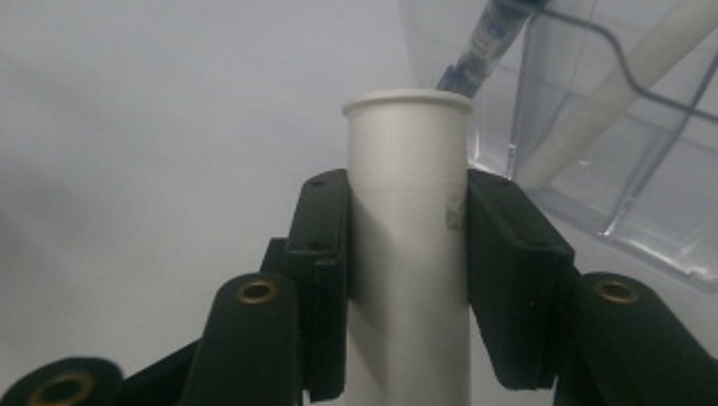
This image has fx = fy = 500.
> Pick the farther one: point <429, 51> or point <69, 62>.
Point <69, 62> lies farther out.
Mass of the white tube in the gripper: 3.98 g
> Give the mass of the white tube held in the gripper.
3.98 g
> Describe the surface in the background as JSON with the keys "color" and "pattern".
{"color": "white or light gray", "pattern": "plain"}
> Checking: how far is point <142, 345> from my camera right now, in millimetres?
Point <142, 345> sits about 208mm away.
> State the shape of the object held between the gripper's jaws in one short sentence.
It is a long cylinder with a rounded rim at its end.
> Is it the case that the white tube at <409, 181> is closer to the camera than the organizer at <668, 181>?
yes
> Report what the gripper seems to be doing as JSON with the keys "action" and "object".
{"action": "gripping", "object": "white tube"}
